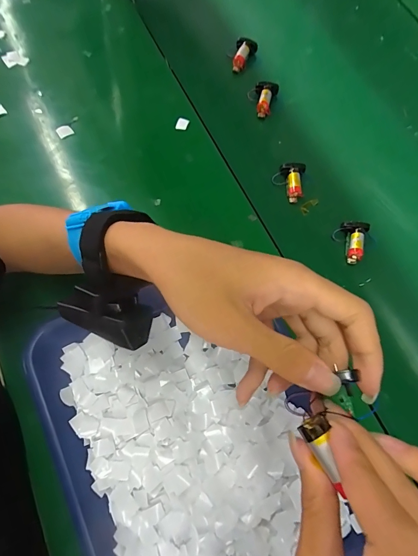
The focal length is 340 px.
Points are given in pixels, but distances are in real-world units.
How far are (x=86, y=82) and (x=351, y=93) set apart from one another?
1.289ft

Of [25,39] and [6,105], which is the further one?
[25,39]

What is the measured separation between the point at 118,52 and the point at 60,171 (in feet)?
0.747

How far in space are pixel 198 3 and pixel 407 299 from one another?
21.65 inches

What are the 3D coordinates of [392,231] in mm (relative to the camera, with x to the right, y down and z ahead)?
(232, -59, 425)

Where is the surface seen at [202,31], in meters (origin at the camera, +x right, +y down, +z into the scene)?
(-0.010, -0.390, 0.546)

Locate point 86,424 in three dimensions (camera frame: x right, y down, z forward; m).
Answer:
(-0.120, 0.143, 0.322)

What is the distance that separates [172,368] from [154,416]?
50 mm

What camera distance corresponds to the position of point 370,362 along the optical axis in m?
0.179

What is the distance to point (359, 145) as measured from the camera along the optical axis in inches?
18.80

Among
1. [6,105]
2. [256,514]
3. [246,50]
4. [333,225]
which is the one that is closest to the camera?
[256,514]

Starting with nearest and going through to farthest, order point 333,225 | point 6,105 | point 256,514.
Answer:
1. point 256,514
2. point 333,225
3. point 6,105

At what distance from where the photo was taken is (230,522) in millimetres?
296

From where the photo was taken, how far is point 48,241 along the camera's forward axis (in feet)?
0.969

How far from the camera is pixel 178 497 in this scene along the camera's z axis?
30.7 cm

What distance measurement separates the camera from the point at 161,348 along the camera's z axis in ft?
1.184

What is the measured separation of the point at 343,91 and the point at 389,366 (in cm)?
40.8

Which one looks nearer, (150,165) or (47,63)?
(150,165)

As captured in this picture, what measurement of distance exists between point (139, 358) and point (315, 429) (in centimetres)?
23.4

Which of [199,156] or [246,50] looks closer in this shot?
[199,156]

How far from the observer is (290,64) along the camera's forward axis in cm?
52.9

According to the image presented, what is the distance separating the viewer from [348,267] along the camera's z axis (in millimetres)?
413

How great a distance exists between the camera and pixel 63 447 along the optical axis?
0.311 m
